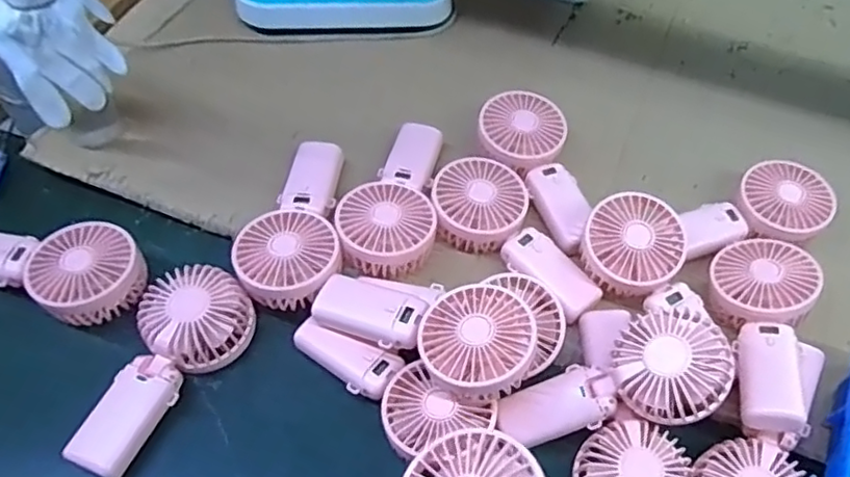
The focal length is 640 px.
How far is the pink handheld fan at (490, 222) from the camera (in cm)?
59.1
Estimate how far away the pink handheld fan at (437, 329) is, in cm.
50.0
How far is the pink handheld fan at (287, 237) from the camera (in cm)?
59.0
